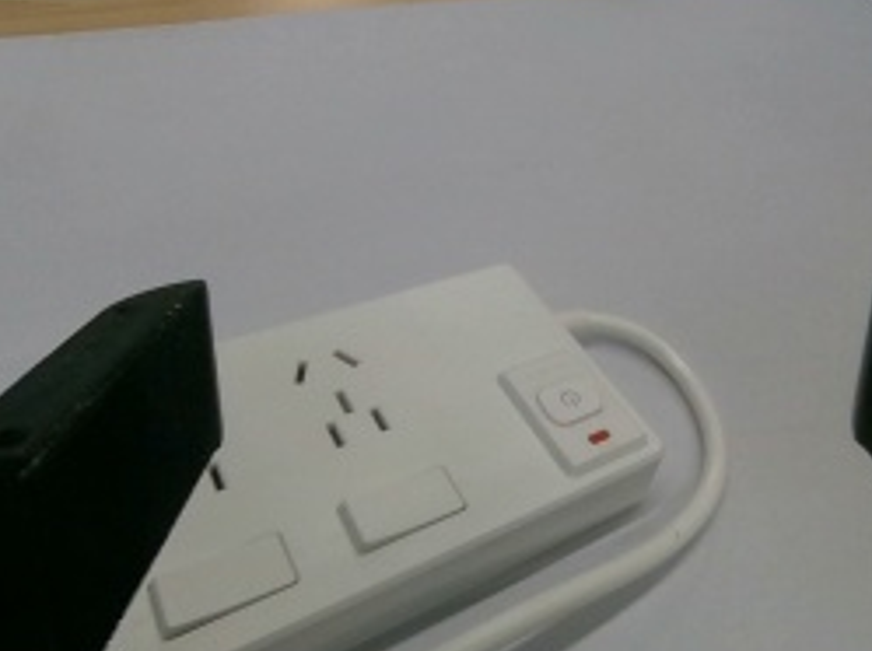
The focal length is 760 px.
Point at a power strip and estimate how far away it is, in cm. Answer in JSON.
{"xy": [436, 442], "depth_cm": 20.3}
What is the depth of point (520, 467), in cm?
20.1
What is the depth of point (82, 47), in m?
0.377
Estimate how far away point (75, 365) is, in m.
0.076
